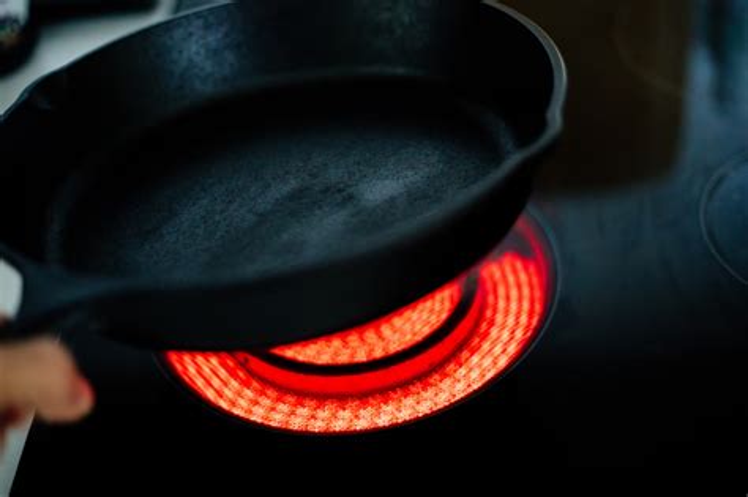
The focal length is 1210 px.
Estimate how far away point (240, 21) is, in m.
0.65
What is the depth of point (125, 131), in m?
0.64
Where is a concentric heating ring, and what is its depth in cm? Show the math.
Pixel: (388, 354)
Edges: (218, 407), (549, 297)
Size in the image = sqrt((549 - 218)**2 + (407 - 297)**2) = 349 px
Real size ~ 17.5 cm
Depth = focal length * real size / size in the image = 1210 * 17.5 / 349 = 60.7 cm
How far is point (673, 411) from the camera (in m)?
0.57
